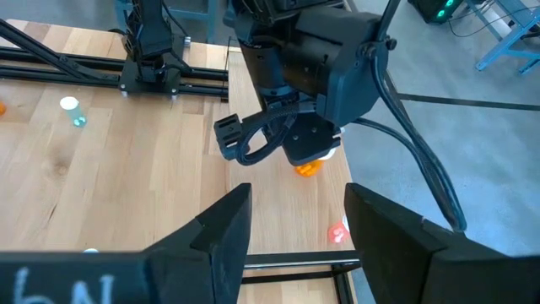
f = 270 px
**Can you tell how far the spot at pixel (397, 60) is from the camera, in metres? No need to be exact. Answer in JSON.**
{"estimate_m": 2.57}

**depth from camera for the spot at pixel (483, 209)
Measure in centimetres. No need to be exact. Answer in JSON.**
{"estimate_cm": 175}

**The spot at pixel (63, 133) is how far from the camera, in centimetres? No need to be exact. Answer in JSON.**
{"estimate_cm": 52}

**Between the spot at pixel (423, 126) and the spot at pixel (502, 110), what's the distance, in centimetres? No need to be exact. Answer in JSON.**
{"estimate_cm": 105}

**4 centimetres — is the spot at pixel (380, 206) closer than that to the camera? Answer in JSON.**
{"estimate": false}

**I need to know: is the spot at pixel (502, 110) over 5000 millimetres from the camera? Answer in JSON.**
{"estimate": false}

